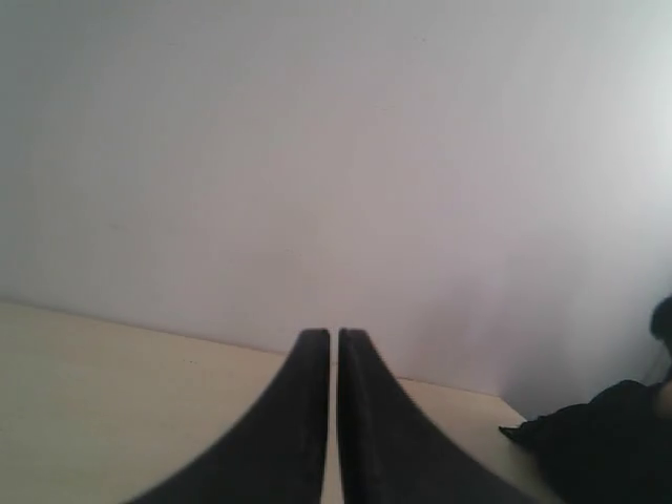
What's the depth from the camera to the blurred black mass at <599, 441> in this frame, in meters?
0.800 m
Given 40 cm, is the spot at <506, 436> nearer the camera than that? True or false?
false
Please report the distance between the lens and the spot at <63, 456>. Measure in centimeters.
43.2 cm
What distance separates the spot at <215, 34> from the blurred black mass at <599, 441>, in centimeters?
79.7 cm
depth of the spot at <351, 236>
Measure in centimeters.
79.2 cm
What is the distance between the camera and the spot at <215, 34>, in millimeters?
593 mm
